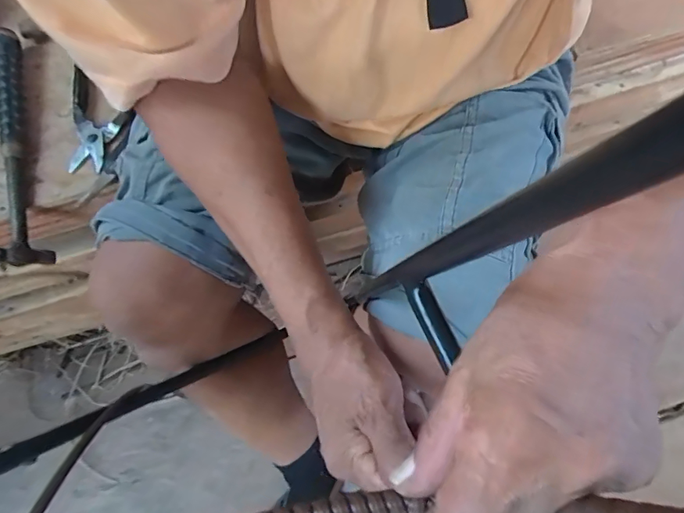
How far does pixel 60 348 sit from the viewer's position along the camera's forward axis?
76.0 centimetres

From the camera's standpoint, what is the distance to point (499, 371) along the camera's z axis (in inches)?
6.14

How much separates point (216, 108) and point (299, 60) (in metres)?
0.076

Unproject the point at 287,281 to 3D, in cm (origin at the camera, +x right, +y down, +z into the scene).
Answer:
(-3.4, 1.5, 27.7)

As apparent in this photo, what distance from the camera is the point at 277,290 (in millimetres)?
278

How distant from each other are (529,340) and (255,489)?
0.611 metres

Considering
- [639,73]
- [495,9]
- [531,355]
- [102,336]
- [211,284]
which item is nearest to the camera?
[531,355]

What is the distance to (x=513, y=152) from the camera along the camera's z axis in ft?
1.077

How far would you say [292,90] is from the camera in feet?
1.192

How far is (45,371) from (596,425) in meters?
0.819

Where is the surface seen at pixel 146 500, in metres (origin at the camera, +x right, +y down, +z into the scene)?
(-0.276, 0.346, 0.642)

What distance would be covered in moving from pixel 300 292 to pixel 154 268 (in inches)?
5.80

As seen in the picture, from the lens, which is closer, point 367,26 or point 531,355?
point 531,355

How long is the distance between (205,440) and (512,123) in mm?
605

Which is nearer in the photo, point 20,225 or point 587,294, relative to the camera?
point 587,294

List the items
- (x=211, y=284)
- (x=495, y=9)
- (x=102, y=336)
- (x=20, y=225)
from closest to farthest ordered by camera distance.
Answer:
1. (x=495, y=9)
2. (x=211, y=284)
3. (x=20, y=225)
4. (x=102, y=336)

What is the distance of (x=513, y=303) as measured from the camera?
0.174m

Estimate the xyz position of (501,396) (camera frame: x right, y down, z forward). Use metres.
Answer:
(0.055, 0.048, 0.149)

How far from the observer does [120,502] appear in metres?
0.641

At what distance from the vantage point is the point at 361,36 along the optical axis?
0.946ft

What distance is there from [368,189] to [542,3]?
18.5 cm

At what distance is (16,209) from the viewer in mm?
480
